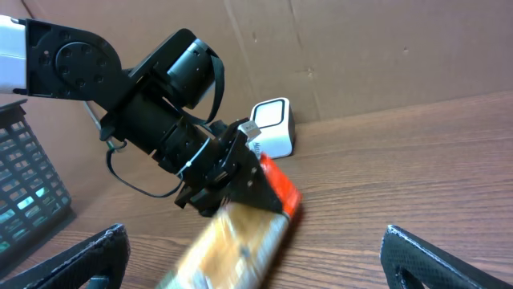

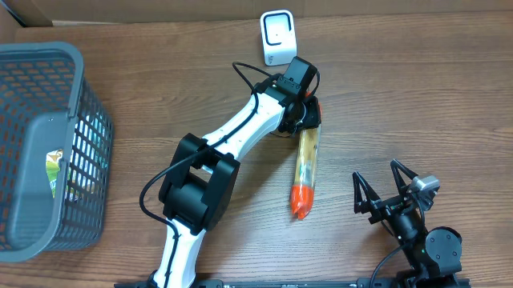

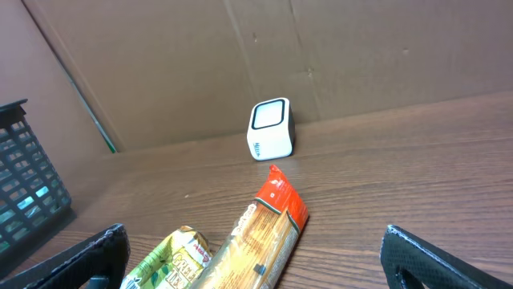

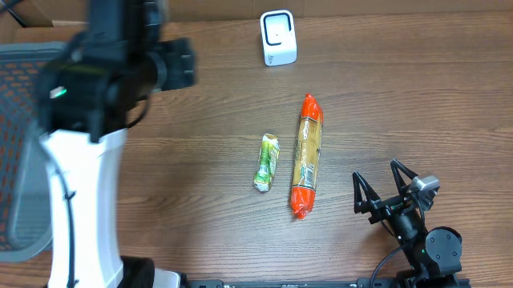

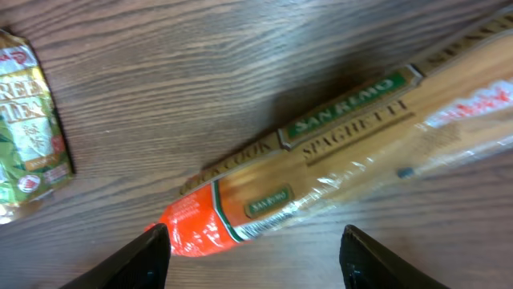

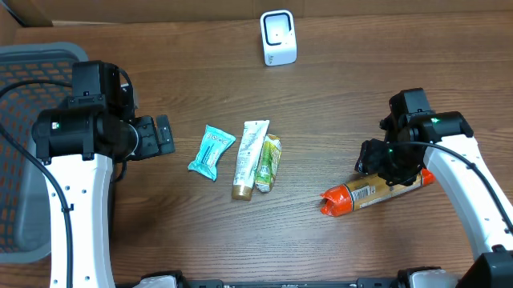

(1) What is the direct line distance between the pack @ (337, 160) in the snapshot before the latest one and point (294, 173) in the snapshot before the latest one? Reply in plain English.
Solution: 2.5 cm
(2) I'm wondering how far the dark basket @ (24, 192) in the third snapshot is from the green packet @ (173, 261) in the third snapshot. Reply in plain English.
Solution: About 40.6 cm, straight-line.
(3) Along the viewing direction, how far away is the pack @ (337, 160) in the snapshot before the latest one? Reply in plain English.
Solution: The depth is 13.0 cm.
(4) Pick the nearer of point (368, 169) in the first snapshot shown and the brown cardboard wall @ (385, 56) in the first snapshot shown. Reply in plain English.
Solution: Point (368, 169) in the first snapshot shown is closer to the camera.
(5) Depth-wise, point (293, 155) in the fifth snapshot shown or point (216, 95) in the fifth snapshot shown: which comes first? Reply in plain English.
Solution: Going with point (293, 155) in the fifth snapshot shown.
